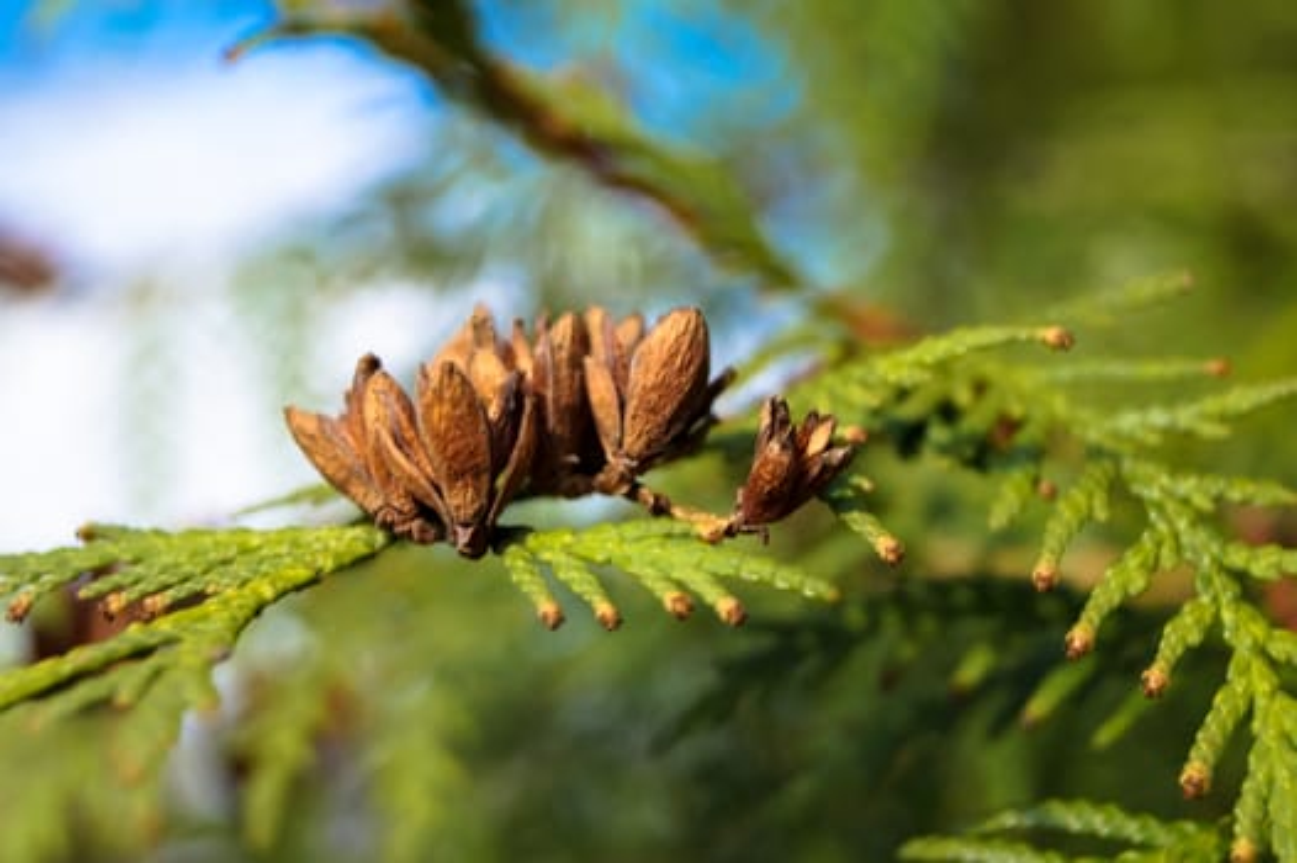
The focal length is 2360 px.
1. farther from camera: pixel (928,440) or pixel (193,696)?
Pixel (928,440)
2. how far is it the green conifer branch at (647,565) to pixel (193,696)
2.6 cm
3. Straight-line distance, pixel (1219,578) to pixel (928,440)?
2.4 cm
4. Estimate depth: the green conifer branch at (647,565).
13.3 cm
